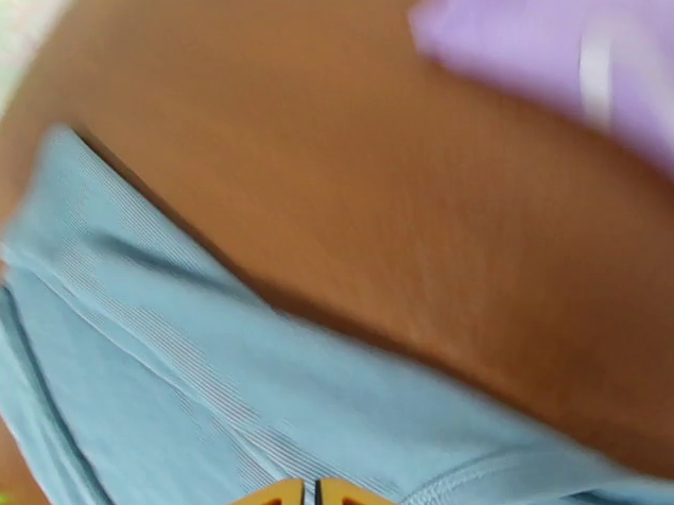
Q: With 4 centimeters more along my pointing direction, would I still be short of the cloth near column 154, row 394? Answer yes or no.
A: yes
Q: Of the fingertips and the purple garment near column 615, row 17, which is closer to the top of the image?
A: the purple garment near column 615, row 17
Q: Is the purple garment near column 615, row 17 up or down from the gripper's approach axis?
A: up
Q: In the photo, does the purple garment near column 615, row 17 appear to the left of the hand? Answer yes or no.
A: no
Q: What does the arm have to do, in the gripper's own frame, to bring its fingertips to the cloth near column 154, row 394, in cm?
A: 8.5 centimeters left, 6.4 centimeters down, 9.0 centimeters forward
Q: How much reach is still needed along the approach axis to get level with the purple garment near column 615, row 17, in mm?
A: 83 millimeters
